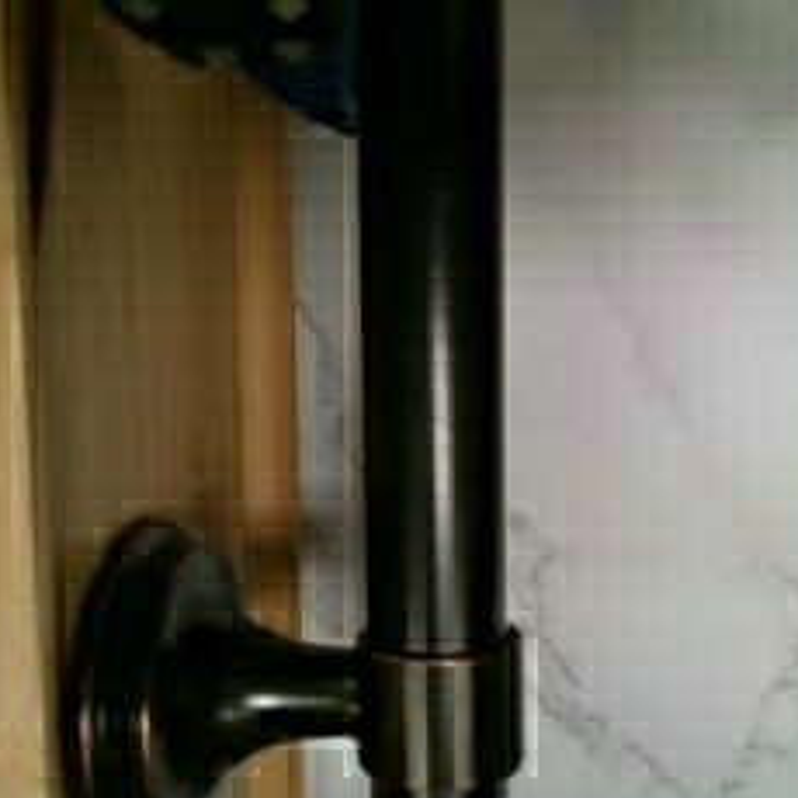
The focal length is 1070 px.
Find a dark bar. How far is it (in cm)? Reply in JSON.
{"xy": [431, 116], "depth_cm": 15.0}
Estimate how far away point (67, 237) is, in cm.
14.1
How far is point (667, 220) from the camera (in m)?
0.23
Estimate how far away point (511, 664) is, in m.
0.16
